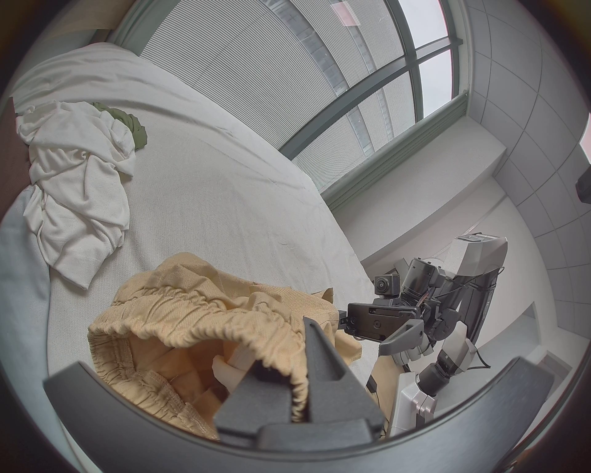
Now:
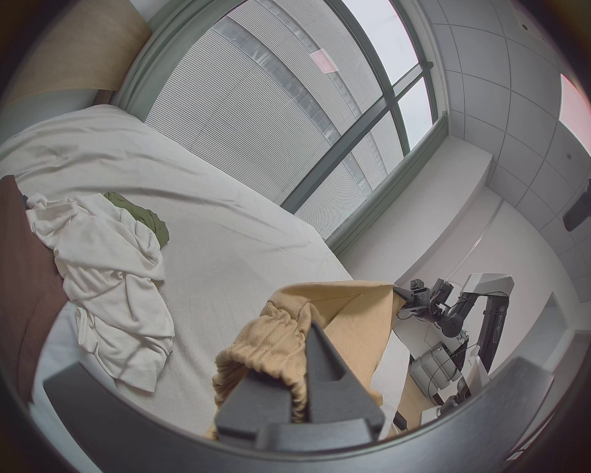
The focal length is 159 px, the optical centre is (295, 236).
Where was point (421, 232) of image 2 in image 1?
[418, 203]
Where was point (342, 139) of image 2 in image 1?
[351, 90]
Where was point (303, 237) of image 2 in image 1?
[296, 181]
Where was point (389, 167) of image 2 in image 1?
[397, 130]
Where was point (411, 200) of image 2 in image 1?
[414, 170]
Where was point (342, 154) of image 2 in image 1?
[347, 106]
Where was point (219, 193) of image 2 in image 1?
[210, 120]
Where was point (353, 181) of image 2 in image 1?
[356, 138]
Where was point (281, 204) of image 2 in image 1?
[278, 149]
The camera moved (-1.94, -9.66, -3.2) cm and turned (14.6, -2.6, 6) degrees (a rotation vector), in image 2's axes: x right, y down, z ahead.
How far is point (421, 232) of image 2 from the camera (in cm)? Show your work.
Match in image 1: (418, 203)
Lens distortion: too large to triangulate
Depth ≈ 165.7 cm
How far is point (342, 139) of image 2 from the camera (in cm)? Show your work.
Match in image 1: (351, 90)
Lens distortion: too large to triangulate
Depth ≈ 133.3 cm
